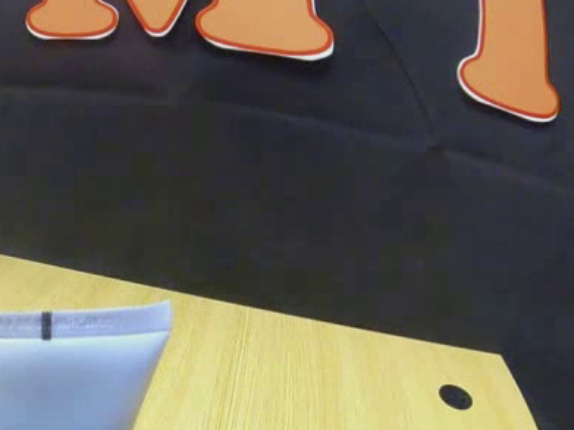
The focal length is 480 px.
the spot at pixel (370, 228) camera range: 61.1 cm
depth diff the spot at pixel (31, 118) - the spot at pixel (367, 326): -13.9 cm
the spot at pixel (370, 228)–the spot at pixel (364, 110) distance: 16.3 cm
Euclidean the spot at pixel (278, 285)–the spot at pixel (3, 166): 42.6 cm
